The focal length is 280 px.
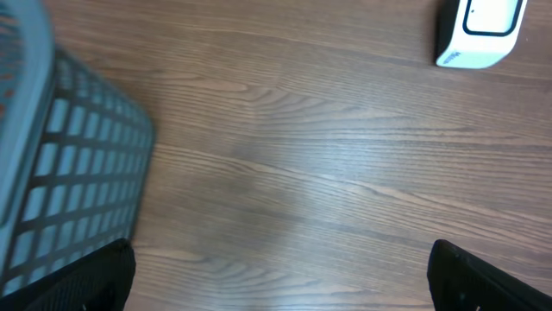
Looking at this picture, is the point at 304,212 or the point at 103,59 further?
the point at 103,59

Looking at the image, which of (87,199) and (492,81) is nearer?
(87,199)

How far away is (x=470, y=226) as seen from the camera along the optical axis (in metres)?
0.437

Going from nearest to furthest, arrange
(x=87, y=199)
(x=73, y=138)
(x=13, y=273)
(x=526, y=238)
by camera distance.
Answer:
(x=13, y=273) < (x=73, y=138) < (x=87, y=199) < (x=526, y=238)

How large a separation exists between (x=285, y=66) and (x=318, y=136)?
0.423 ft

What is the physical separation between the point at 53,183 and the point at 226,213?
0.250 metres

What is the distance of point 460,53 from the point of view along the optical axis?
41.3 cm

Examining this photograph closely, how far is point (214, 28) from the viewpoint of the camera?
0.475 metres

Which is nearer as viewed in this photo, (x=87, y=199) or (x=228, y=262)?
(x=87, y=199)

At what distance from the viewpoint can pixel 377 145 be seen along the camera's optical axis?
0.451 metres

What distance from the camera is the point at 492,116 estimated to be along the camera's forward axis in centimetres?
44.8

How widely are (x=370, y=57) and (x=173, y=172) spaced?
14.78 inches

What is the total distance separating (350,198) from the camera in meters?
0.446

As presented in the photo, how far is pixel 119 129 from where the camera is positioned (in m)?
0.326

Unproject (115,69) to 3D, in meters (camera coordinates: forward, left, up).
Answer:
(0.475, 0.278, 0.149)

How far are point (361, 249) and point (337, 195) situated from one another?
0.092 metres

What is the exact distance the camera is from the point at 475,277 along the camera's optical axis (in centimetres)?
7.3

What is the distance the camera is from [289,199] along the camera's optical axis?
1.473 ft

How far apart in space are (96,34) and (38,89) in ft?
1.206

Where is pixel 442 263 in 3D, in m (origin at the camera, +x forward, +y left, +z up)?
(0.089, -0.053, -0.034)

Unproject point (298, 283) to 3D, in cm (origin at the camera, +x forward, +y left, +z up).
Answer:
(43.9, -3.3, -19.9)

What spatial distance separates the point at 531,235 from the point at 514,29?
1.018 feet

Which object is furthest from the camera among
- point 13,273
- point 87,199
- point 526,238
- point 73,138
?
point 526,238
